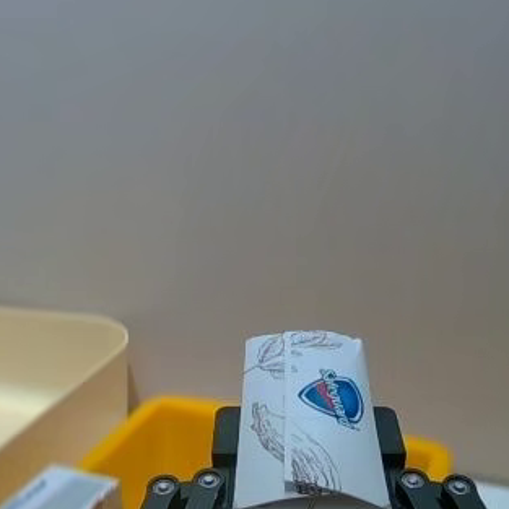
the blue logo z distance from camera - 159 mm
the blue logo - width - 14 mm
